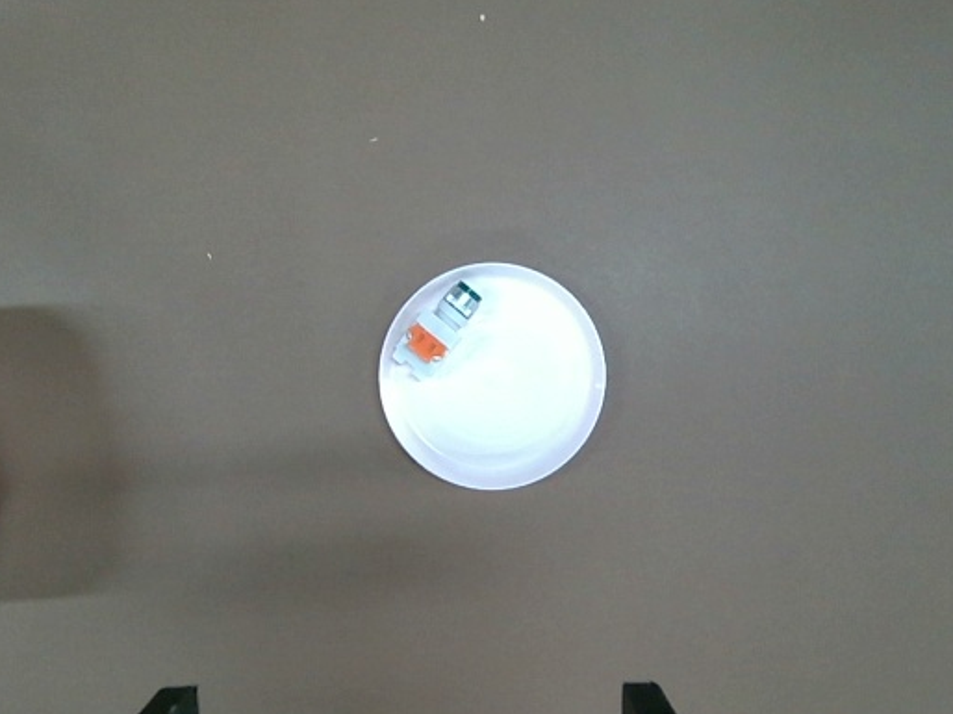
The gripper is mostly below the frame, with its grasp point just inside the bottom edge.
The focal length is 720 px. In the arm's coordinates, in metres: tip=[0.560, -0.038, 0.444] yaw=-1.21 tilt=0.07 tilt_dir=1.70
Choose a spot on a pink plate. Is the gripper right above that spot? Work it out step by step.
Pink plate: pixel (527, 416)
Spot straight below the gripper: (476, 454)
Offset right in the image ~ 0.042 m
Offset up in the image ~ 0.033 m
Image right, in the arm's axes = (cos(yaw), sin(yaw)) = (cos(-1.21), sin(-1.21)) = (0.353, -0.936)
Image up, in the arm's axes = (-sin(yaw), cos(yaw)) = (0.936, 0.353)
Move = offset right * image right + offset up * image up = 0.042 * (0.353, -0.936) + 0.033 * (0.936, 0.353) = (0.046, -0.028) m
Goal = tip + move = (0.560, -0.038) + (0.046, -0.028) = (0.606, -0.066) m
Distance to move = sqrt(0.046**2 + (-0.028)**2) = 0.054 m
Lined up (within 0.02 m)? 0.054 >= 0.02, so no
